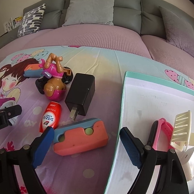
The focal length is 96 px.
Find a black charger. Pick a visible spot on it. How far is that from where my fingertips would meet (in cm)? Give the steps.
Where the fingertips would meet: at (87, 127), depth ≈ 12.9 cm
Black charger: at (82, 94), depth ≈ 12.4 cm
Forward = object depth - fingertip depth = 12.4 - 12.9 = -0.5 cm
Right of the fingertips ≈ -0.6 cm
Down from the fingertips ≈ -4.6 cm
Straight-line distance = √(forward² + right² + down²) = √((-0.5)² + (-0.6)² + (-4.6)²) = 4.7 cm
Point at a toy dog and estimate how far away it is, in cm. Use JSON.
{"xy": [55, 82], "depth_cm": 14.5}
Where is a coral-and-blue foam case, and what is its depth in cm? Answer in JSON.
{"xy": [80, 137], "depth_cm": 11.0}
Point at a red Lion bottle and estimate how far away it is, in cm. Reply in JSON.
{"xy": [50, 116], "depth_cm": 13.2}
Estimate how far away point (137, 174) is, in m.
0.08
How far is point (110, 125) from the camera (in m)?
0.13
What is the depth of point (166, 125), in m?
0.10
